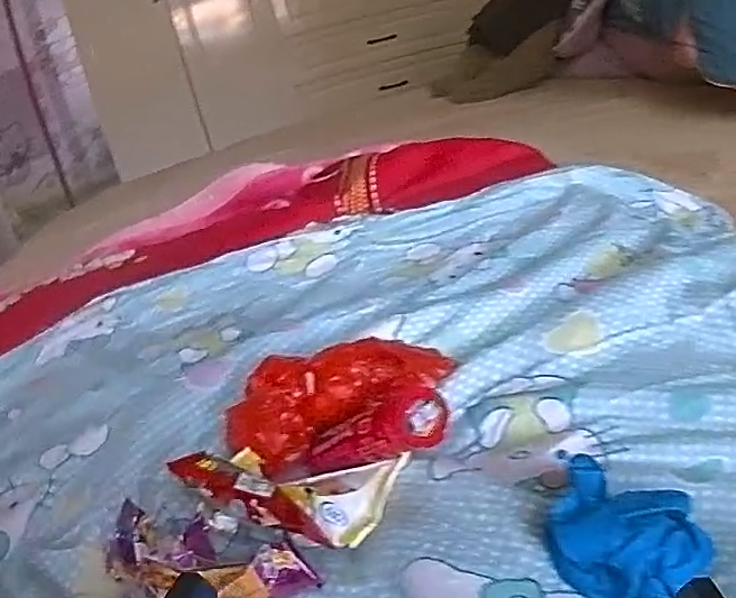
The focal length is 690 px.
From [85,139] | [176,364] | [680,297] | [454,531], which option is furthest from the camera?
[85,139]

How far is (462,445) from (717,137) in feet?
2.474

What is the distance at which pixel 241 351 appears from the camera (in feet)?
1.569

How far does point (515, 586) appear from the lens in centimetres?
26.0

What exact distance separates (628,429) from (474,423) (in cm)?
9.4

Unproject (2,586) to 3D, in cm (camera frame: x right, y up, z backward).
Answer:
(-22.3, -15.9, -34.2)

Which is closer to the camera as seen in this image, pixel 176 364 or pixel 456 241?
pixel 176 364

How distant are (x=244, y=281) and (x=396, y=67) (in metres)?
2.396

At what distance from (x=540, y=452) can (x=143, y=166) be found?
8.891 feet

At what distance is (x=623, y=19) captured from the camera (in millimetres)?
1355

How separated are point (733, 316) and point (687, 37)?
730 mm

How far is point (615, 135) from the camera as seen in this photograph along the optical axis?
1.010 meters

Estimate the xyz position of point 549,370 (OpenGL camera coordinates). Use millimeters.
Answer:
(108, -42, -401)

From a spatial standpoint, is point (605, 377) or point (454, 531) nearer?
point (454, 531)

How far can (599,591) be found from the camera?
248mm

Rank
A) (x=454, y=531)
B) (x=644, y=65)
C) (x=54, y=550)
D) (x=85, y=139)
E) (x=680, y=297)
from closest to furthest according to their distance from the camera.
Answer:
(x=454, y=531)
(x=54, y=550)
(x=680, y=297)
(x=644, y=65)
(x=85, y=139)

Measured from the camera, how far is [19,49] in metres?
3.189

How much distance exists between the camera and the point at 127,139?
106.73 inches

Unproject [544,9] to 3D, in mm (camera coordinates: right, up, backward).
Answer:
(393, 697, -1493)

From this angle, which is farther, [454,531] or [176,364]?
[176,364]

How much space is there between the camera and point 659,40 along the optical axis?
1.246 meters

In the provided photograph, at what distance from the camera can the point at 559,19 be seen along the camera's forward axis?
4.879 ft

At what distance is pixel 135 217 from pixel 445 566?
46.16 inches
